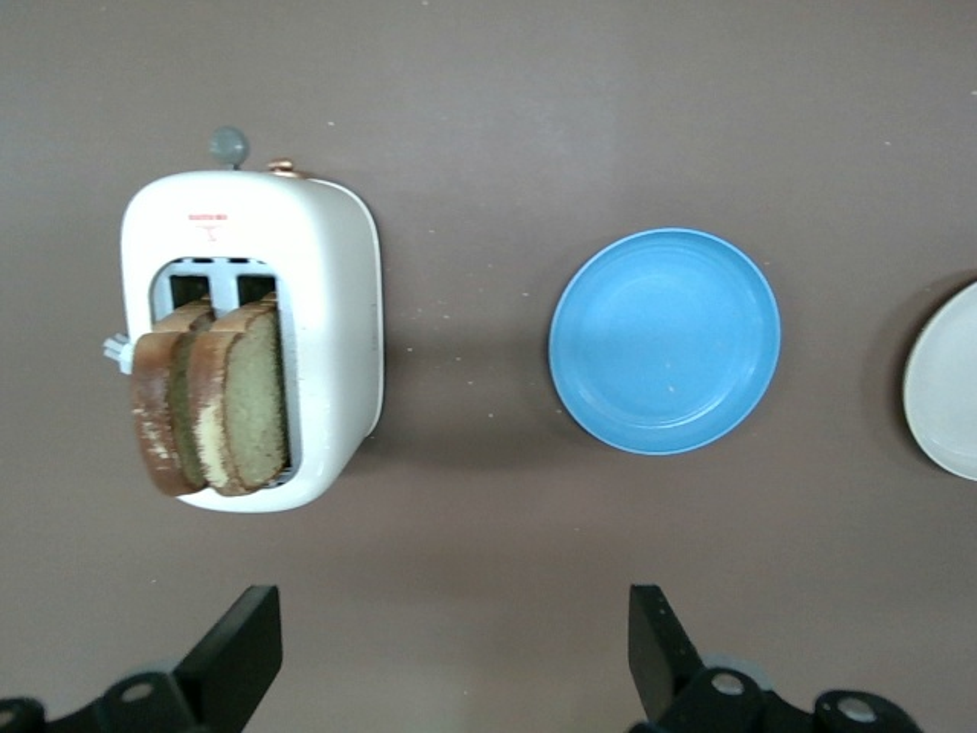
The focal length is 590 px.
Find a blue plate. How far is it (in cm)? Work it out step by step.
Position in the image: (666, 339)
Opposite edges: (548, 341), (780, 341)
Size in pixels = 780 - 548 = 232 px
Actual size ≈ 19.8 cm
Depth = focal length · actual size / size in pixels = 590 · 19.8 / 232 = 50.4 cm
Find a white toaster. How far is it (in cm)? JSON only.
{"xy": [336, 336], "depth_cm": 38.0}
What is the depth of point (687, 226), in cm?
50.6
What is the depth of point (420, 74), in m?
0.477
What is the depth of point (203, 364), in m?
0.308
